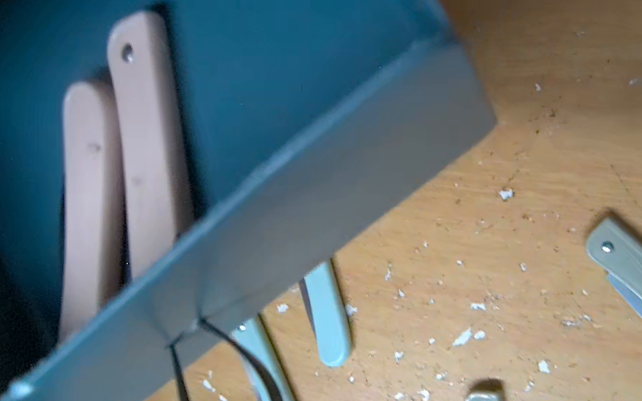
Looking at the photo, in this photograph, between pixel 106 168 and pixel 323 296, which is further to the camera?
pixel 323 296

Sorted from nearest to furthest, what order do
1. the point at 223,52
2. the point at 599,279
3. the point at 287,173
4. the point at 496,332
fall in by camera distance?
the point at 287,173 → the point at 223,52 → the point at 599,279 → the point at 496,332

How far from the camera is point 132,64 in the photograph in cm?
15.6

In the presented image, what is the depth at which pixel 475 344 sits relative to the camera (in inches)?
10.53

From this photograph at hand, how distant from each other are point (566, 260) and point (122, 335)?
22.9 centimetres

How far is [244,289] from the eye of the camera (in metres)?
0.113

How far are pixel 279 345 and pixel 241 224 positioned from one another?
257 mm

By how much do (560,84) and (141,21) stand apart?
0.691 ft

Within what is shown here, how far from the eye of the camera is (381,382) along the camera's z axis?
291mm

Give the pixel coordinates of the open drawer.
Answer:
(339, 178)

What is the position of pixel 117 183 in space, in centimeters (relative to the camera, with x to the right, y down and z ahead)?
(-6.4, -0.4, 16.0)

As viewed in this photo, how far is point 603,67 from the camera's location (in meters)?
0.248

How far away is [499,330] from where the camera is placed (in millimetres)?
262

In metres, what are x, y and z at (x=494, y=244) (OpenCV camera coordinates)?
(0.099, 0.023, 0.266)

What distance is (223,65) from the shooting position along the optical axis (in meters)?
0.151

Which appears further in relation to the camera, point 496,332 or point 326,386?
point 326,386

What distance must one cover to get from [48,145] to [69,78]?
0.024 m

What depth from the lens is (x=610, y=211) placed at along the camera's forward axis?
242 millimetres
